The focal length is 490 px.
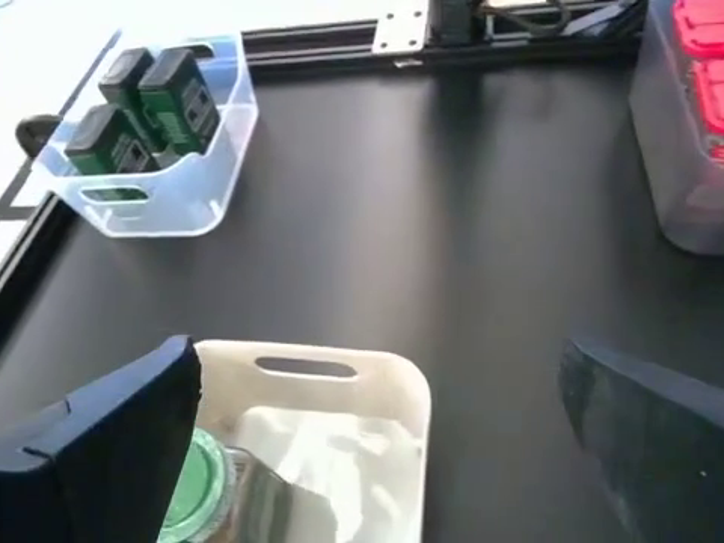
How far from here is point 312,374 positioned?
268 millimetres

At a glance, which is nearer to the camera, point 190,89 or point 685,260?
point 685,260

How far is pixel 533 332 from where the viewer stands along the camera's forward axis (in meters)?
0.327

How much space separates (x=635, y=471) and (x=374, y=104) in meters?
0.453

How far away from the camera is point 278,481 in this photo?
0.841 ft

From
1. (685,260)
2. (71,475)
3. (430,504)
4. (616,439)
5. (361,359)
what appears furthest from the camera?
(685,260)

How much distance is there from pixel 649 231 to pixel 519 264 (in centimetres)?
9.4

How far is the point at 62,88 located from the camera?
2230 mm

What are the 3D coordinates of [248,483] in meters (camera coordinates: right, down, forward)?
(-0.051, 0.094, 0.213)

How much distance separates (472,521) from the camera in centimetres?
26.8

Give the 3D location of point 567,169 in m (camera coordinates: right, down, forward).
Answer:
(0.165, -0.082, 0.403)

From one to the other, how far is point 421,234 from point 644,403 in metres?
0.309

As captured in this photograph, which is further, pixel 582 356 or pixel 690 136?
pixel 690 136

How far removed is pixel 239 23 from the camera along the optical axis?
24.05 inches

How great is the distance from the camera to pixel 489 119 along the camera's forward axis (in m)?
0.452

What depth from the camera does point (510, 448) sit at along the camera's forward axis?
287mm

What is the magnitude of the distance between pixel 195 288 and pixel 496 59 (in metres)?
0.365
